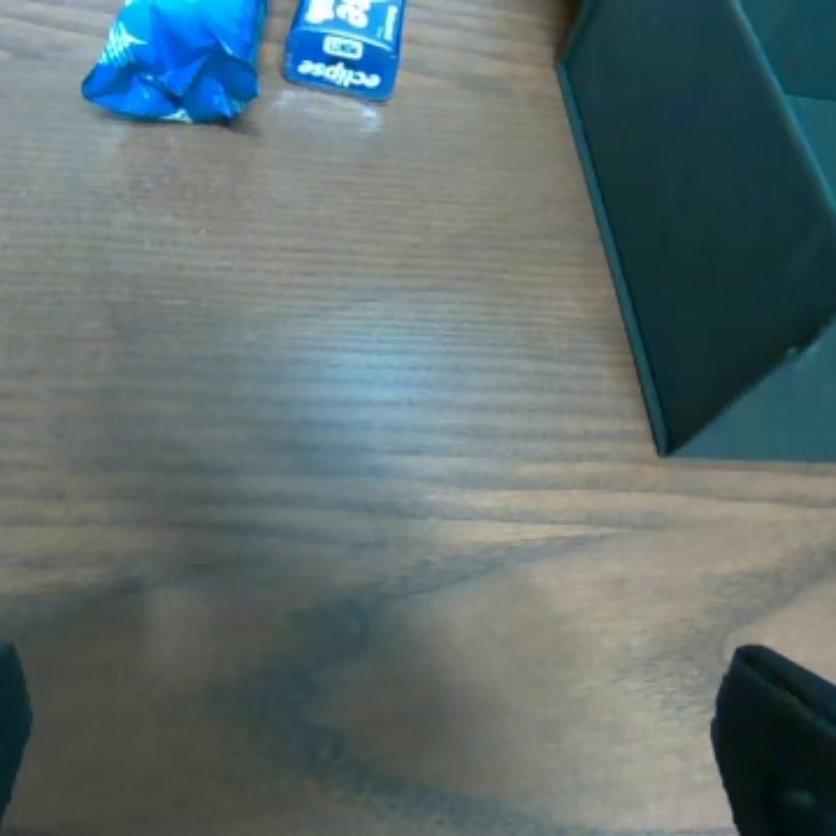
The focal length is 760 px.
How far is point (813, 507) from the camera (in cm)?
22.6
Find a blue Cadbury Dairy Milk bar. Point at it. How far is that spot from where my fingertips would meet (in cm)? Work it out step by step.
Where the fingertips would meet: at (358, 685), depth ~ 9.5 cm
Blue Cadbury Dairy Milk bar: at (330, 66), depth ~ 26.7 cm
Ahead = object depth - fingertip depth = 26.7 - 9.5 = 17.2 cm
Right of the fingertips ~ -1.1 cm
Down from the fingertips ~ -15.9 cm
Distance = sqrt(ahead**2 + right**2 + down**2) = sqrt(17.2**2 + (-1.1)**2 + (-15.9)**2) = 23.4 cm
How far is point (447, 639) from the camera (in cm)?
18.7
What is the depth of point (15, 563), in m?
0.178
